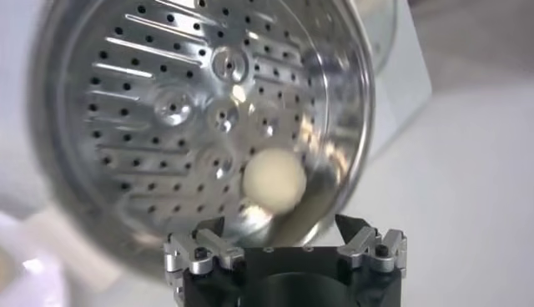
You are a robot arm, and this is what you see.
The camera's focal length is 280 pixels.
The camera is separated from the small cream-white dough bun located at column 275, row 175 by 291 millimetres.
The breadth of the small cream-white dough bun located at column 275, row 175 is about 68 millimetres.
